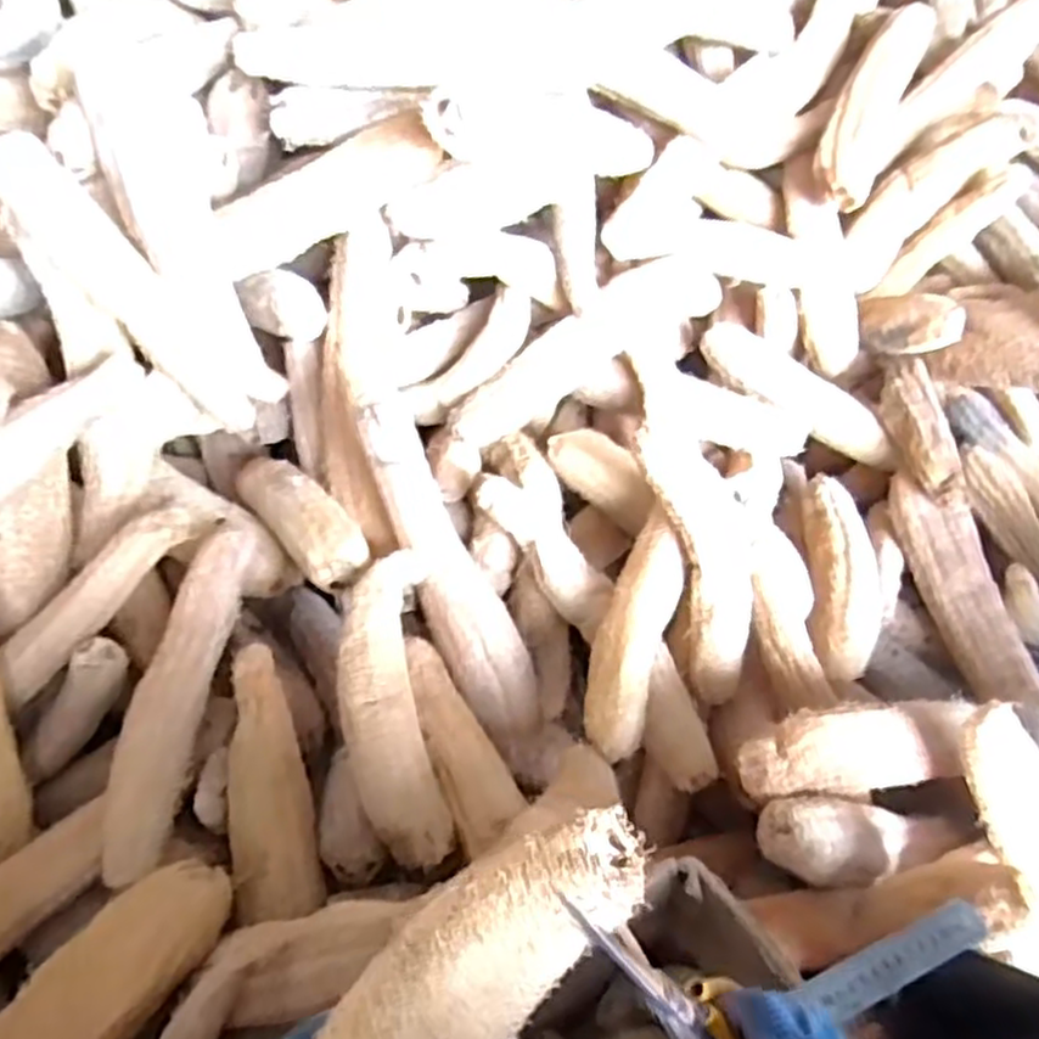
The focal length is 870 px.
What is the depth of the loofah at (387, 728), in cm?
77.6
